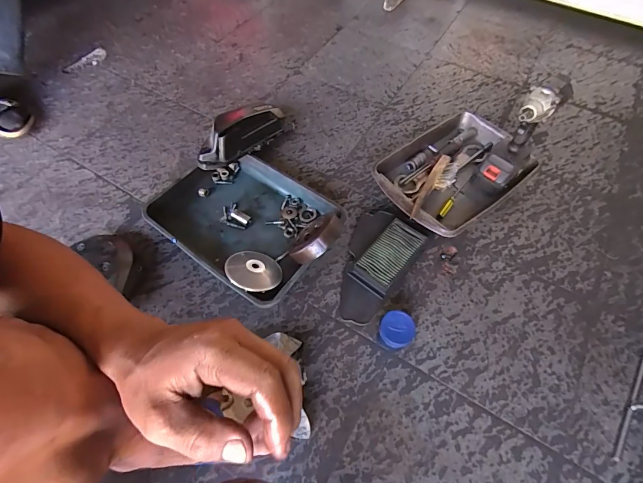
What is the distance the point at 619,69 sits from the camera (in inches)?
43.25

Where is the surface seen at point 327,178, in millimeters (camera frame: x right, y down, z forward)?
(13, -151, 850)

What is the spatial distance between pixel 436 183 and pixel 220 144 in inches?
18.42

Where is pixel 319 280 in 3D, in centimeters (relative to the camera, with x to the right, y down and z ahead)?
(-0.6, 7.7, 71.7)

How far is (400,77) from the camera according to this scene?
3.451 ft

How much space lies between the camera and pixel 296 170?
2.800 ft

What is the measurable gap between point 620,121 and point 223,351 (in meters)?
1.220

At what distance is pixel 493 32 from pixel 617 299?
909mm

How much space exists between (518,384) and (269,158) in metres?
0.692

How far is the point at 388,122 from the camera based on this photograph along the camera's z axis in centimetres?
95.4

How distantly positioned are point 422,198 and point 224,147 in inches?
16.78

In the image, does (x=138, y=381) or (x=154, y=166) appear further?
(x=154, y=166)

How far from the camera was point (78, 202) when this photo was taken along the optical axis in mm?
782

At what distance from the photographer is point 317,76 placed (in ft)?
3.440

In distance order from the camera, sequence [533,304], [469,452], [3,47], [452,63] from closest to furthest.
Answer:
[469,452]
[533,304]
[3,47]
[452,63]

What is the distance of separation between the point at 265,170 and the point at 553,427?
2.371ft

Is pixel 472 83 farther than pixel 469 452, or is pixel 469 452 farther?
pixel 472 83

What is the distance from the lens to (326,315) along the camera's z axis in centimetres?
68.2

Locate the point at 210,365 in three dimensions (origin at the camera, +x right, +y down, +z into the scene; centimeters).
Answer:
(-6.5, 7.2, 20.8)

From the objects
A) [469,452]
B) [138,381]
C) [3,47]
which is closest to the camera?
[138,381]

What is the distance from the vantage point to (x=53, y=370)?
0.203m

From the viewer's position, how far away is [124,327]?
25.9 centimetres

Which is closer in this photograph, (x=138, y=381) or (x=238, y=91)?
(x=138, y=381)
